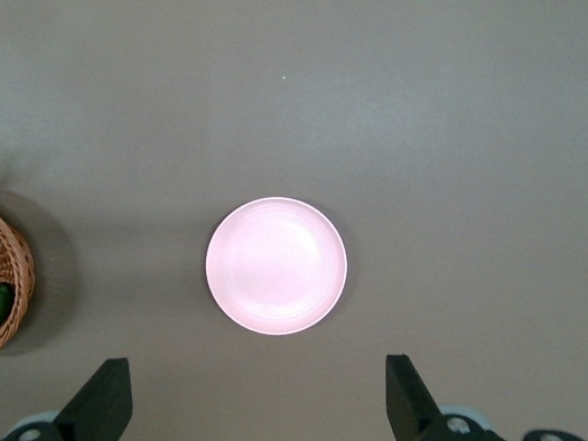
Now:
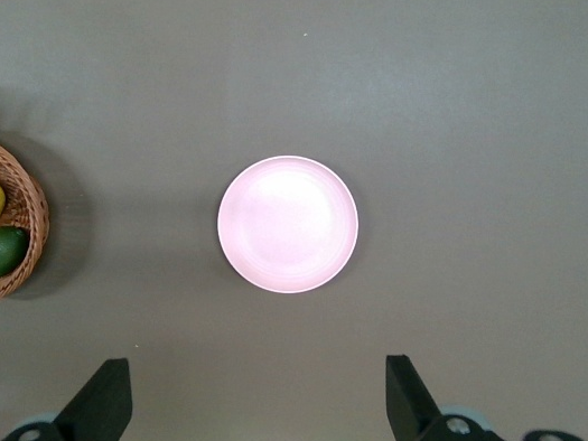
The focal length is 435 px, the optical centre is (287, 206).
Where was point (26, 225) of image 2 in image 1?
[10, 280]
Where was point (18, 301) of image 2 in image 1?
[4, 358]
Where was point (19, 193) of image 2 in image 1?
[3, 248]
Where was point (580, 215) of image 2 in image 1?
[566, 239]
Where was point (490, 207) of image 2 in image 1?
[476, 237]
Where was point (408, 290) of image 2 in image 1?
[401, 324]
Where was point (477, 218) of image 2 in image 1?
[465, 248]
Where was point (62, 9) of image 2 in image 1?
[42, 64]
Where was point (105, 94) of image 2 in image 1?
[88, 145]
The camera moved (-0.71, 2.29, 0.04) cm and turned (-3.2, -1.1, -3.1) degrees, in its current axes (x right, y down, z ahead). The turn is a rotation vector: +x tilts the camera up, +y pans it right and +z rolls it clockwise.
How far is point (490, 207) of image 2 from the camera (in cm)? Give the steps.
In image 1: (476, 237)
Lens distortion: small
Corrected for the turn = (476, 237) rotated by (3.2, 1.1, 3.1) degrees = (484, 223)
Shift in y = 223 - 207 = 16 px
Pixels from centre = 223 - 206 = 17 px
Depth = (focal length · move down - pixels from centre · move ahead) / shift = (435 · 2.29 - 17 · 0.04) / 16 = (996.15 - 0.68) / 16 = 995.47 / 16 = 62.2 cm
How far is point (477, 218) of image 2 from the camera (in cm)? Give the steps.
In image 1: (465, 248)
Lens distortion: small
Corrected for the turn = (465, 248) rotated by (3.2, 1.1, 3.1) degrees = (472, 234)
Shift in y = 234 - 218 = 16 px
Pixels from centre = 234 - 206 = 28 px
Depth = (focal length · move down - pixels from centre · move ahead) / shift = (435 · 2.29 - 28 · 0.04) / 16 = (996.15 - 1.12) / 16 = 995.03 / 16 = 62.2 cm
